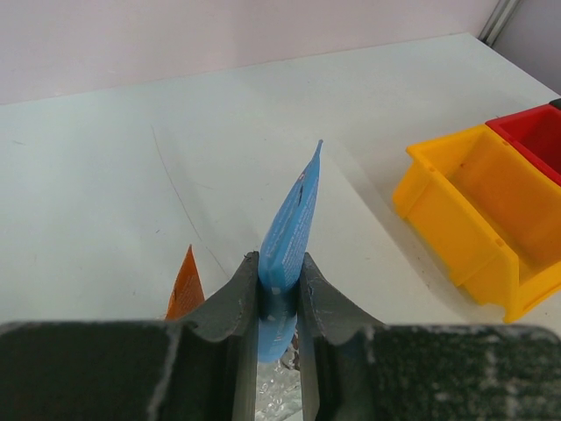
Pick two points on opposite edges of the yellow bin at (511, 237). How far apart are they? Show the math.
Physical size ≈ 13.0 cm
Edge pixels: (439, 254), (541, 173)
Size in the image = √((541 - 439)² + (254 - 173)²) = 130 px
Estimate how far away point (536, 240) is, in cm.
36.0
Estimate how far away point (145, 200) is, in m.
0.36
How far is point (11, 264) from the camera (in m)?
0.30
